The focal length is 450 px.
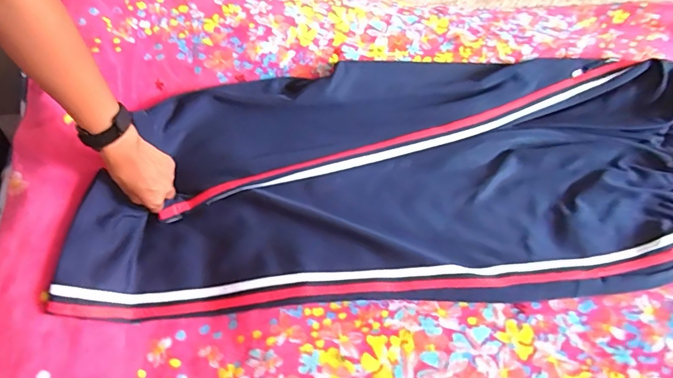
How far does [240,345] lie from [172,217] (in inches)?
8.07

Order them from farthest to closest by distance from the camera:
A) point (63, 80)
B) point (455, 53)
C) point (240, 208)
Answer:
1. point (455, 53)
2. point (240, 208)
3. point (63, 80)

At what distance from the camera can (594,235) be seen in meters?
0.717

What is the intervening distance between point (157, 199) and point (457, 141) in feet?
1.563

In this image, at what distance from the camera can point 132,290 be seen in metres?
0.565

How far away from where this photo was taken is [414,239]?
0.665m

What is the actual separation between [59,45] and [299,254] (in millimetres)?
388

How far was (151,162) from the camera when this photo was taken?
0.562 m

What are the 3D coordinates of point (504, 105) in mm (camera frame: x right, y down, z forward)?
(269, -138, 783)

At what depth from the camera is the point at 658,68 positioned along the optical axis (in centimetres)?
83.5

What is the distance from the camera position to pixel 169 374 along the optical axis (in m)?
0.548

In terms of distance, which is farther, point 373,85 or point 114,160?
point 373,85

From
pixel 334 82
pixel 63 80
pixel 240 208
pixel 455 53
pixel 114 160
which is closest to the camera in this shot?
pixel 63 80

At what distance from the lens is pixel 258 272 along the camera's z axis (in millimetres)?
603

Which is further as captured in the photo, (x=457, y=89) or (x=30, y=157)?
(x=457, y=89)

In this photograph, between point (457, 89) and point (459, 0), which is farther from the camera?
point (459, 0)

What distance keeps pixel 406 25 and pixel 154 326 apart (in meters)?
0.655

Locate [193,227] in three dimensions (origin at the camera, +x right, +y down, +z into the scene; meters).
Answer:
(-0.209, 0.056, 0.629)

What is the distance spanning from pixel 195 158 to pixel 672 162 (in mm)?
732

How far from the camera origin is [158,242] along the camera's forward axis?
0.610 m

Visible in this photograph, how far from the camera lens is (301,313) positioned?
23.28 inches

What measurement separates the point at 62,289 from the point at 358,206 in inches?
16.04

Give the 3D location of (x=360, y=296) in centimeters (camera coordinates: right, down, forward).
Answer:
(2.9, 14.2, 61.1)
